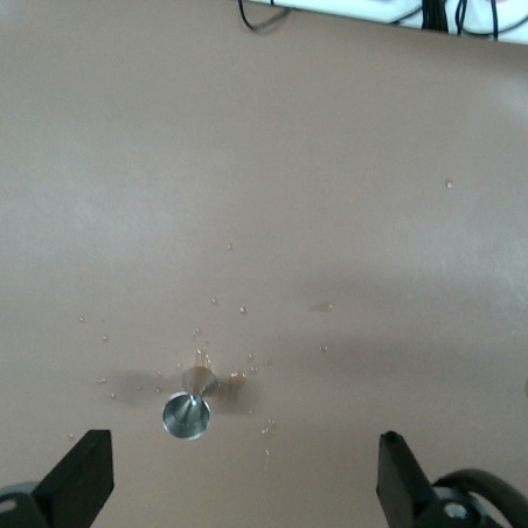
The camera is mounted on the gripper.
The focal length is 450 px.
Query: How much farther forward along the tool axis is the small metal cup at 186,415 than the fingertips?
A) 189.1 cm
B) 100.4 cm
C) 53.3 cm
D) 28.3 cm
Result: D) 28.3 cm
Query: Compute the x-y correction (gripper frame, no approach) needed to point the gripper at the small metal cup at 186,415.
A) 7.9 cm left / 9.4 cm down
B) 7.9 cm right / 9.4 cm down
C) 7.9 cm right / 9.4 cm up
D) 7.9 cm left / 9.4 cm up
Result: A) 7.9 cm left / 9.4 cm down
